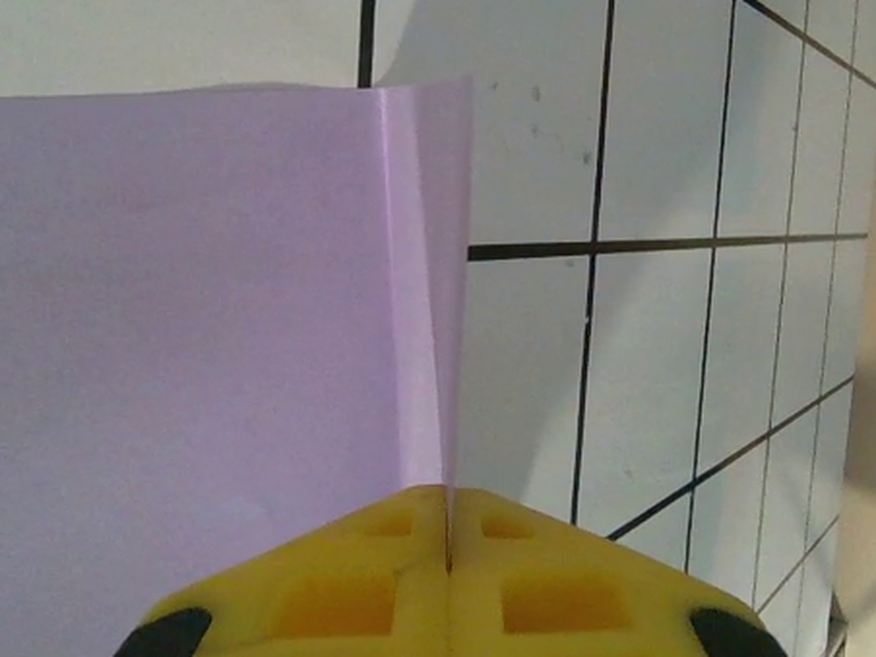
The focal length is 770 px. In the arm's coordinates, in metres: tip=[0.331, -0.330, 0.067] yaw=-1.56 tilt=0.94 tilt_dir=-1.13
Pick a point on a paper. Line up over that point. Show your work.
Paper: pixel (144, 330)
Spot straight below the gripper: (176, 426)
Error right in the image ≈ -0.005 m
Error up in the image ≈ 0.018 m
Image right, in the arm's axes = (cos(yaw), sin(yaw)) = (cos(-1.56), sin(-1.56)) = (0.011, -1.000)
Image up, in the arm's axes = (-sin(yaw), cos(yaw)) = (1.000, 0.011)
Move = error right × image right + error up × image up = -0.005 × (0.011, -1.000) + 0.018 × (1.000, 0.011) = (0.018, 0.005) m
Goal = tip + move = (0.331, -0.330) + (0.018, 0.005) = (0.349, -0.325) m
Length of the move = √(0.018² + 0.005²) = 0.019 m
Lined up before the move (within 0.02 m)? 0.019 < 0.02, so yes
